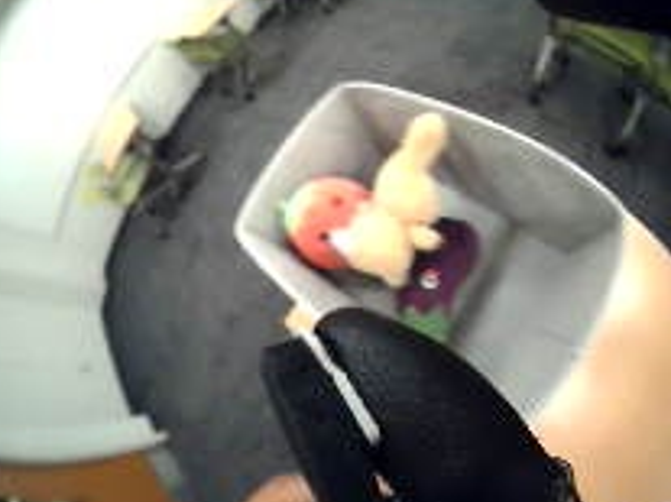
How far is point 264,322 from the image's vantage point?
4.453 feet

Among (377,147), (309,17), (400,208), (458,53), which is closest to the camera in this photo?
(400,208)

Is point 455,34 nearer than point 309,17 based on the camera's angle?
Yes

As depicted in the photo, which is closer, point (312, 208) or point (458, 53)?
point (312, 208)

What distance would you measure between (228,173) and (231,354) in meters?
1.278

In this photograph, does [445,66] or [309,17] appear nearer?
[445,66]

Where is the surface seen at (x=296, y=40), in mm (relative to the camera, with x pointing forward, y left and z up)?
(1769, 302, 1895)

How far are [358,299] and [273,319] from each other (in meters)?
1.070

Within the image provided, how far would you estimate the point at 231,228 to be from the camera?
62.47 inches

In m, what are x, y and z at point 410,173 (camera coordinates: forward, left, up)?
(0.270, -0.085, 0.086)

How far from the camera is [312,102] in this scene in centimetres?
151.3

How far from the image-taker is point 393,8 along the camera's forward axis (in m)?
1.418

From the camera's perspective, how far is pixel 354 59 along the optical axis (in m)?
1.447

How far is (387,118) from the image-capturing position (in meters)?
0.309

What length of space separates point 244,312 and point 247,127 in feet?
4.505

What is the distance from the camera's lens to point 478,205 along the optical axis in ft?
1.142

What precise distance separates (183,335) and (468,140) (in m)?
2.001

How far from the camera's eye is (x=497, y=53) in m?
1.048

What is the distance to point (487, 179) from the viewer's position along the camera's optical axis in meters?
0.280

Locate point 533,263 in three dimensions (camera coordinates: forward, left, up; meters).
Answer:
(0.295, -0.269, -0.023)

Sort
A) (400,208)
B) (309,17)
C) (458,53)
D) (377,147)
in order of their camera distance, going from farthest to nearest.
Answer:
(309,17), (458,53), (377,147), (400,208)

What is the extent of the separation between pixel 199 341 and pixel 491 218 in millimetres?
1798
